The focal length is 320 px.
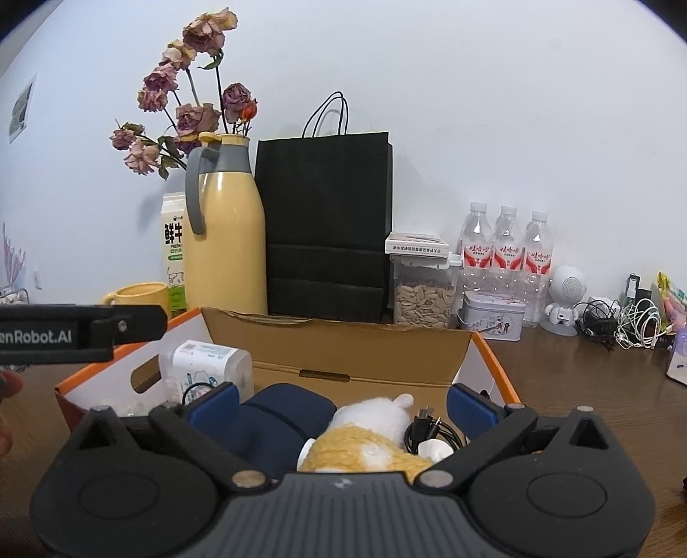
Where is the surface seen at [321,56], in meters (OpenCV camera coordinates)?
(-0.049, -0.551, 0.533)

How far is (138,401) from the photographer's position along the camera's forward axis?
0.792 feet

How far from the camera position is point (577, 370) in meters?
0.375

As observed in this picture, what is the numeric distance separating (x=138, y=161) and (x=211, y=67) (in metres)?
0.225

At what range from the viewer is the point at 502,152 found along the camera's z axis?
51.8 cm

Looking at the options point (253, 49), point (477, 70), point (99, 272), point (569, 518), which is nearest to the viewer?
point (569, 518)

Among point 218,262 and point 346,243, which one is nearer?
point 218,262

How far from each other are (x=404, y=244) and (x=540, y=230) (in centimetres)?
29.1

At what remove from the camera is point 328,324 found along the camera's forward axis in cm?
34.6

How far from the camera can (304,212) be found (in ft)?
1.766

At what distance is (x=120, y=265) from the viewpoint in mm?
813

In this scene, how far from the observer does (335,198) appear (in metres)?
0.516

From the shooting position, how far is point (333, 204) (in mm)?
520

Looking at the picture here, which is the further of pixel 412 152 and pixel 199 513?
pixel 412 152

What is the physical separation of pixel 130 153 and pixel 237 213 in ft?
0.941

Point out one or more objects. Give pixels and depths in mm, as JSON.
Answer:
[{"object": "fuzzy plush toy", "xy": [369, 442], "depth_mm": 175}]

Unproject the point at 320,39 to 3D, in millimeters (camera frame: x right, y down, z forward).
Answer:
(-52, -600, 519)

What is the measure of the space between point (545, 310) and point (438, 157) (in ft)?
1.215
